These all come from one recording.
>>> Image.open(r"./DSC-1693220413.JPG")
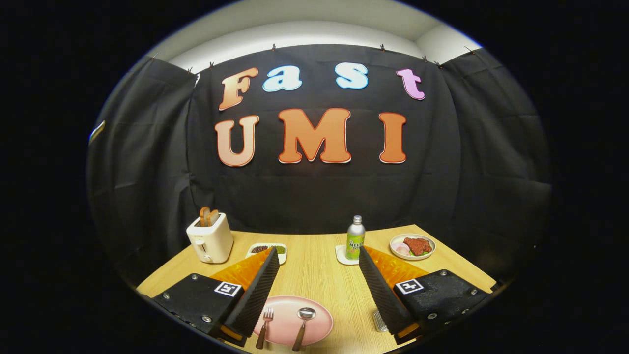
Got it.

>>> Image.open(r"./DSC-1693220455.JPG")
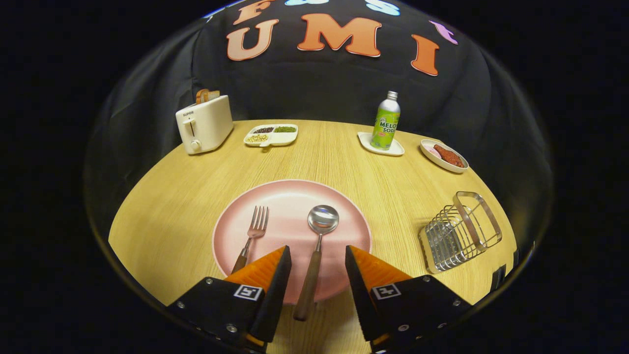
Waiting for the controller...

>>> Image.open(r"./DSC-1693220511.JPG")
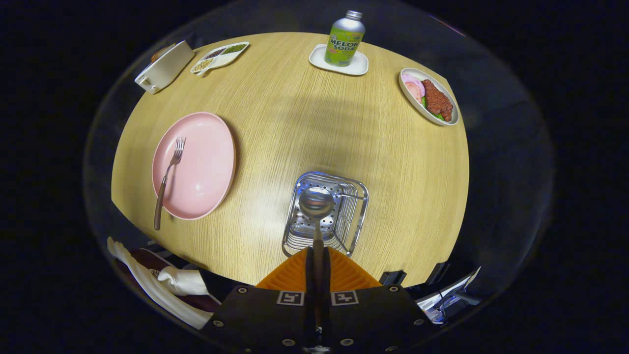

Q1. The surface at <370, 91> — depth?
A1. 269 millimeters

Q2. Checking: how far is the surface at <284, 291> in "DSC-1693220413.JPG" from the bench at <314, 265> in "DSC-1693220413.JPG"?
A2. 162 millimeters

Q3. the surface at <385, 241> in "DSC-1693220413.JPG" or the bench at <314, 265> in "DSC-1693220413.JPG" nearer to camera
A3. The bench at <314, 265> in "DSC-1693220413.JPG"

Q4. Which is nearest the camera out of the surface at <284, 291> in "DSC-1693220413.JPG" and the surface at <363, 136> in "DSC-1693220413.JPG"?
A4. The surface at <284, 291> in "DSC-1693220413.JPG"

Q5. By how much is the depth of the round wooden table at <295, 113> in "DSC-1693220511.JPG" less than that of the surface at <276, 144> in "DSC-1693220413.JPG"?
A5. 507 millimeters

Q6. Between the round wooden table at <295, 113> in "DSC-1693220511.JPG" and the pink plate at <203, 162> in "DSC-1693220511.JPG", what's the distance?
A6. 188 millimeters

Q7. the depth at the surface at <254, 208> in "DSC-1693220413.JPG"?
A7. 822 millimeters

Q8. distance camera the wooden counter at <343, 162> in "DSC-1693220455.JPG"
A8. 365 millimeters

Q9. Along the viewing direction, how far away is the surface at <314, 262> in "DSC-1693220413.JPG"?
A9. 508 millimeters

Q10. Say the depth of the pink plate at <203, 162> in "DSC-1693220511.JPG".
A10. 227 millimeters

